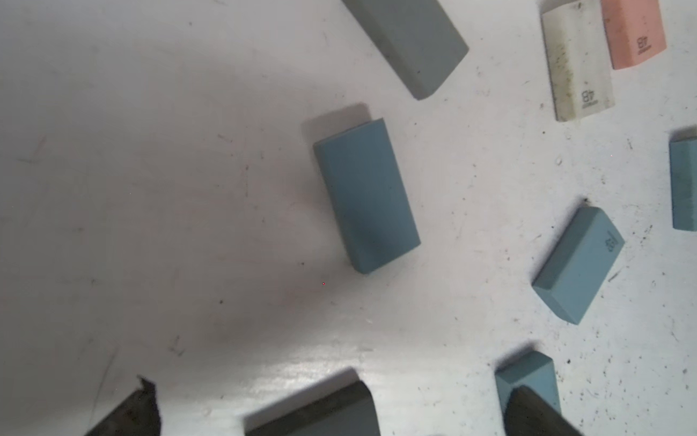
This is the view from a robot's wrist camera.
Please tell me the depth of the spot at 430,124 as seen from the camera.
The camera is 139 millimetres from the spot at 430,124.

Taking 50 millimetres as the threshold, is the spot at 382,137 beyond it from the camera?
yes

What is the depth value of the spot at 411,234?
About 130 millimetres.

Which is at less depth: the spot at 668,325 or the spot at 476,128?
The spot at 476,128 is in front.

